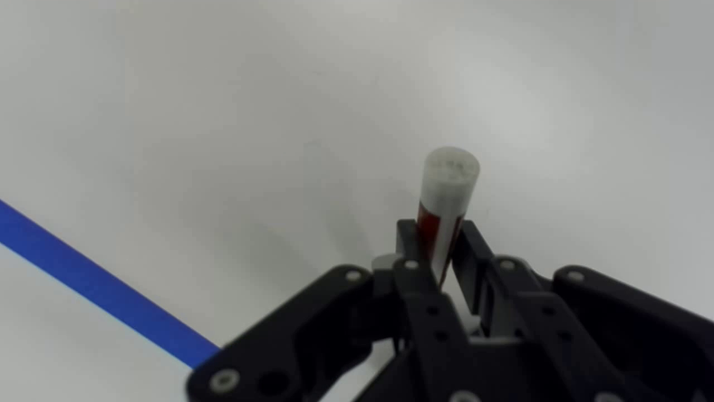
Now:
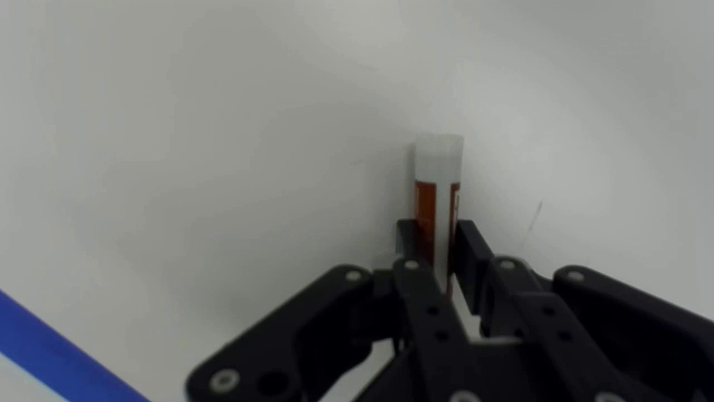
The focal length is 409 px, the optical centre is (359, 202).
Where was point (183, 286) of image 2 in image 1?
[193, 235]
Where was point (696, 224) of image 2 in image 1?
[568, 179]
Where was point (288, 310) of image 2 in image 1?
on the gripper
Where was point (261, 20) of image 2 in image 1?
[238, 38]
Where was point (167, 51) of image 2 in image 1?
[170, 63]
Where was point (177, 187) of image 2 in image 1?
[184, 164]
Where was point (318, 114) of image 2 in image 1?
[284, 107]
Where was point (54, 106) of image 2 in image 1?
[91, 107]
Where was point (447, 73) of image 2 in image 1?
[378, 73]
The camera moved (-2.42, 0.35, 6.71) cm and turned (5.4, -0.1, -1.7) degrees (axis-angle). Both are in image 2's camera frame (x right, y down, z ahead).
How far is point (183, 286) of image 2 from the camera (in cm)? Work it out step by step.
Match in image 1: (193, 235)
Lens distortion: small
With the camera's turn undone = (193, 235) rotated by (-5.4, 0.1, 1.7) degrees = (190, 269)
Shift in y = 269 − 286 = -17 px
Pixels from centre = 269 − 202 = 67 px
Depth = (focal length × move down − pixels from centre × move ahead) ÷ shift = (409 × 0.35 − 67 × 6.71) ÷ (-17) = (143.15 − 449.57) ÷ (-17) = -306.42 ÷ (-17) = 18.0 cm
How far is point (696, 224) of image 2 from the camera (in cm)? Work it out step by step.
Match in image 1: (568, 179)
Lens distortion: small
With the camera's turn undone = (568, 179) rotated by (-5.4, 0.1, 1.7) degrees = (569, 224)
Shift in x = 569 − 696 = -127 px
Pixels from centre = 569 − 359 = 210 px
Depth = (focal length × move right − pixels from centre × move ahead) ÷ shift = (409 × (-2.42) − 210 × 6.71) ÷ (-127) = (-989.78 − 1409.1) ÷ (-127) = -2398.88 ÷ (-127) = 18.9 cm
